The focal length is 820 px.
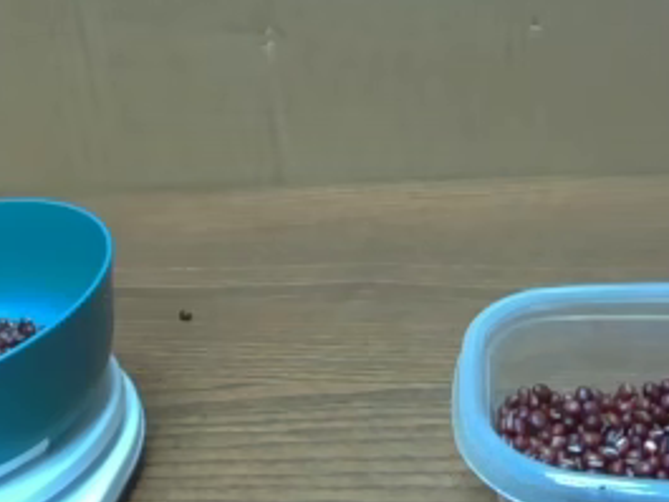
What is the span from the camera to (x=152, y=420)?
0.408 meters

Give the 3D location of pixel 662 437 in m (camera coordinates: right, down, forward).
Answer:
(0.124, 0.071, 0.323)

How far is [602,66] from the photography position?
0.576m

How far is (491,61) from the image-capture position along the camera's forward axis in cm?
58.5

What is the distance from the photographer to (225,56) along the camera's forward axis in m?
0.613

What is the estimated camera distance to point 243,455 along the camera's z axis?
0.380 m

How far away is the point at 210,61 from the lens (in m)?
0.617

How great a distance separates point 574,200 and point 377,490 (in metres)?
0.302

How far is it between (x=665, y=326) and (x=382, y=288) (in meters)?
0.194

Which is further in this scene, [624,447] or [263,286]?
[263,286]

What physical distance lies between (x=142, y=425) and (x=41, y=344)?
0.317 feet

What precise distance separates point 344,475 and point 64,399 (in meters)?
0.125

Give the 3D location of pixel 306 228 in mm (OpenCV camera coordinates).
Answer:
(-21, -16, 579)

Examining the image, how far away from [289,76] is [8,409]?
1.247ft

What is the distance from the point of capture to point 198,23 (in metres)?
0.605

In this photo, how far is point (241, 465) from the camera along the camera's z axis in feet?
1.225

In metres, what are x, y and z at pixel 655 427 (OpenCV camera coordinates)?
(0.124, 0.068, 0.330)

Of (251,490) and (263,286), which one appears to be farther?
(263,286)

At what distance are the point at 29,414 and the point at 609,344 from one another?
23.0 centimetres

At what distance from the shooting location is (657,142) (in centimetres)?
59.3

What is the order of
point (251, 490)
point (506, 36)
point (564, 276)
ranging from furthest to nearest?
1. point (506, 36)
2. point (564, 276)
3. point (251, 490)

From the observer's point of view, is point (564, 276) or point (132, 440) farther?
point (564, 276)

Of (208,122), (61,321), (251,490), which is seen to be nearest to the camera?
(61,321)
